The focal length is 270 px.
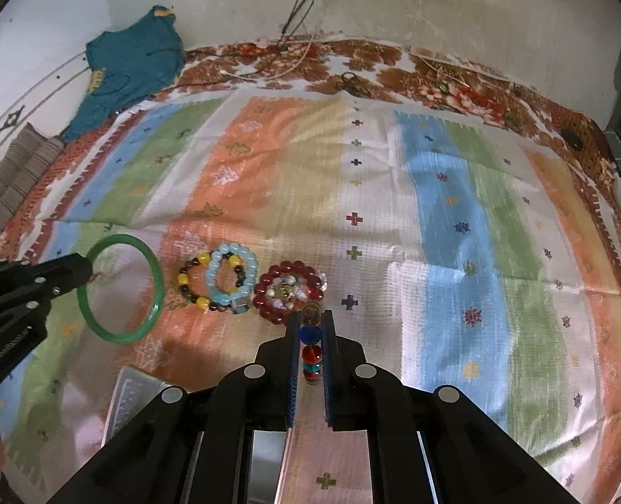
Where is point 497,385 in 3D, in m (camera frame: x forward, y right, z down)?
(0.202, 0.196, 0.140)

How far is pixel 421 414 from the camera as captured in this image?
0.196ft

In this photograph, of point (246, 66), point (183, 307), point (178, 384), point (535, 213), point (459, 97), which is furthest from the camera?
point (246, 66)

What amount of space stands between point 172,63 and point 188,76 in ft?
0.37

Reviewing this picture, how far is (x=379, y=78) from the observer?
572 millimetres

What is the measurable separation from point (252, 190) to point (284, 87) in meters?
0.36

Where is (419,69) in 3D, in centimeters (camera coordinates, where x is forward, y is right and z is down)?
(58.3, 30.8, -52.5)

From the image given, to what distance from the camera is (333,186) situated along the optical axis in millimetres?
346

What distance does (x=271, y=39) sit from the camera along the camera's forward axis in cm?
68.2

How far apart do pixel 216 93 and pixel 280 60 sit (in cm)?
23.5

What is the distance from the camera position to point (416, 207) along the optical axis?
32.9 cm

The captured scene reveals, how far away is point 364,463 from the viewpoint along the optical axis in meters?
0.16

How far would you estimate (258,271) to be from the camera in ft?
0.93

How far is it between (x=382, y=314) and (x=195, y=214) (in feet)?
0.86

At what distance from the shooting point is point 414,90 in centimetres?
55.8

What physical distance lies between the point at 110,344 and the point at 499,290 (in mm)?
449

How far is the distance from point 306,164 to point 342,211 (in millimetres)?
105

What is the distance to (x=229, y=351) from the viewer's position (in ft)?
0.77

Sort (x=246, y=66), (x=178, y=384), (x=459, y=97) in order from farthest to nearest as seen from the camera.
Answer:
(x=246, y=66), (x=459, y=97), (x=178, y=384)

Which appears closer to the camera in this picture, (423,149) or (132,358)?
(132,358)

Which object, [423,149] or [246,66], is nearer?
[423,149]

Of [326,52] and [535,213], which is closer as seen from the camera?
[535,213]

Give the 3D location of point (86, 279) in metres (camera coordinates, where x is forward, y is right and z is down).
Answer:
(0.133, -0.153, 0.018)
